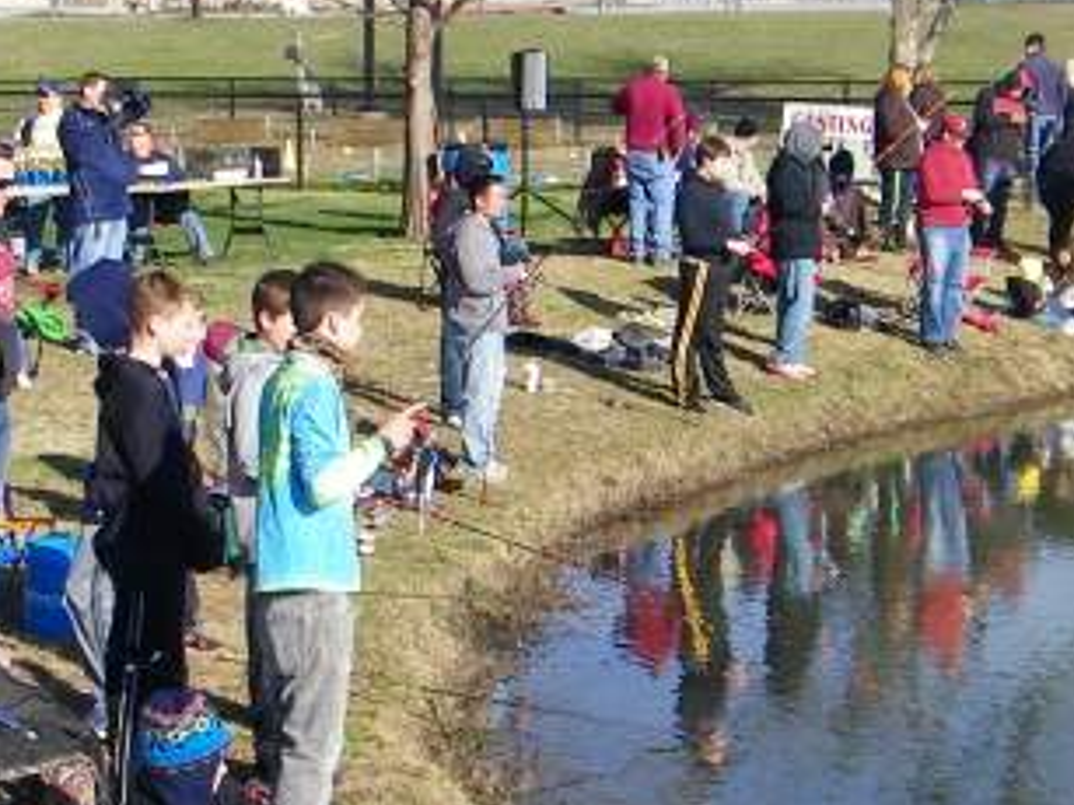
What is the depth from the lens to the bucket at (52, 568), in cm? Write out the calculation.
Edges: (45, 533), (45, 596)
Actual size across the view ≈ 23.6 cm
Apparent size = 596 − 533 = 63 px
Focal length ≈ 2950 px
Depth = focal length × actual size / apparent size = 2950 × 23.6 / 63 = 1105.1 cm
